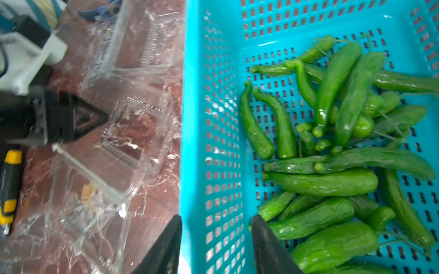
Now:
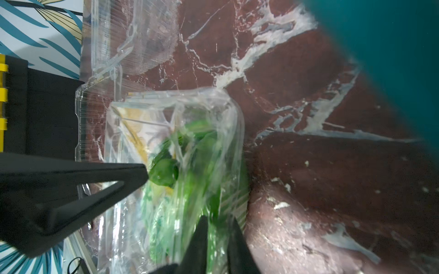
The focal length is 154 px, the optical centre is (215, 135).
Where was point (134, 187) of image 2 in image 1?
moved
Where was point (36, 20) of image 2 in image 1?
out of view
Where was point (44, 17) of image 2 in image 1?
out of view
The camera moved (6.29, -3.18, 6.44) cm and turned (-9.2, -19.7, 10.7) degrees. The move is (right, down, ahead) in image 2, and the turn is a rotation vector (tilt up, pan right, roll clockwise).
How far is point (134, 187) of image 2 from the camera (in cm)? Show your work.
Same point in image 1: it moved, so can't triangulate
Depth ≈ 12.4 cm
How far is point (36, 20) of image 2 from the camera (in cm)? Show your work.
Same point in image 1: out of view, so can't triangulate
Depth ≈ 43.5 cm
